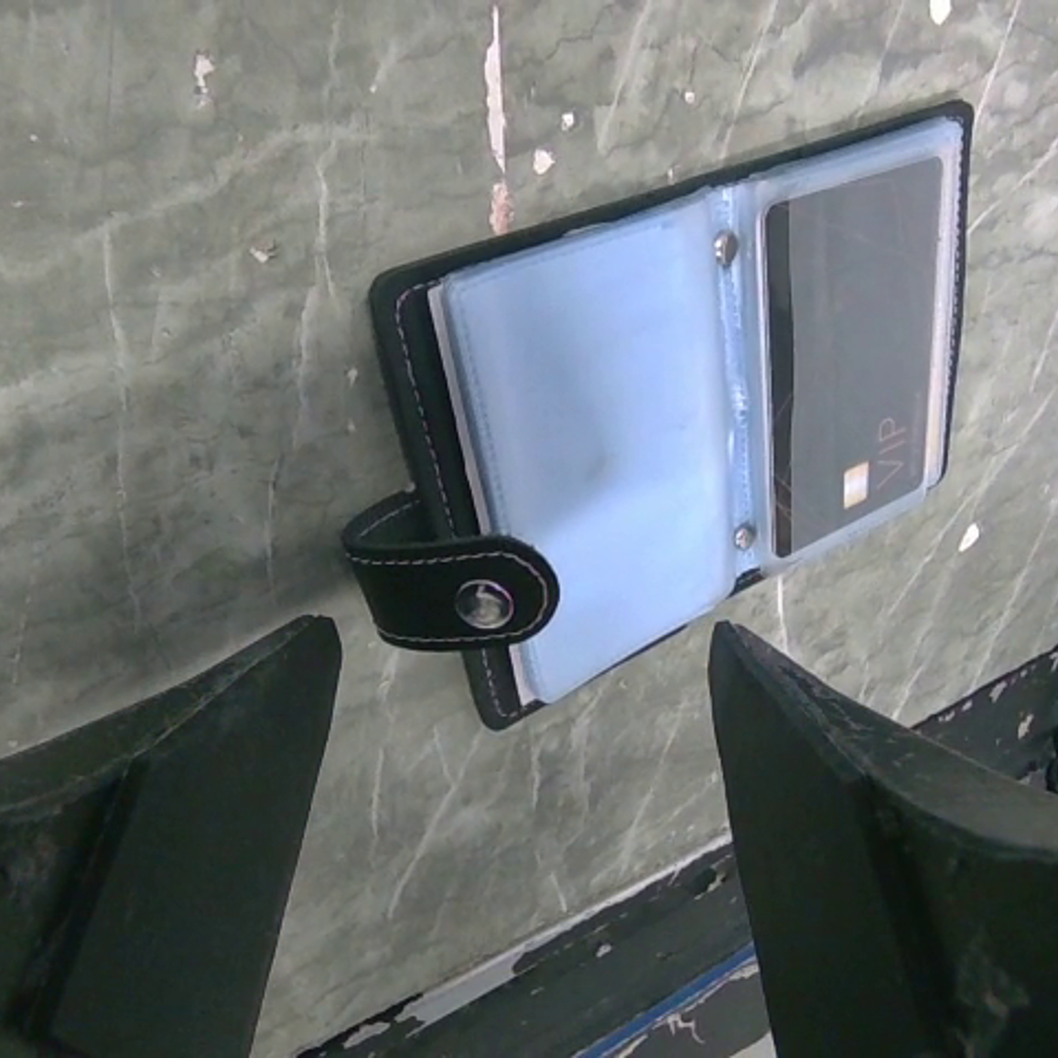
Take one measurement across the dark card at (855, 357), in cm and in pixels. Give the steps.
Real size ~ 8.4 cm
Edges: (855, 181), (855, 521)
Size in pixels = 521 - 181 = 340 px
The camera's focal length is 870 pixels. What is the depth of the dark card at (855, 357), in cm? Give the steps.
Depth = focal length * real size / size in pixels = 870 * 8.4 / 340 = 21.5 cm
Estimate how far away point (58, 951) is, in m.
0.075
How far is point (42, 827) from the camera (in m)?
0.071
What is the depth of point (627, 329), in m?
0.169
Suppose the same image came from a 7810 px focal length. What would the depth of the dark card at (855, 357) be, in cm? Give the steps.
Depth = focal length * real size / size in pixels = 7810 * 8.4 / 340 = 193.0 cm
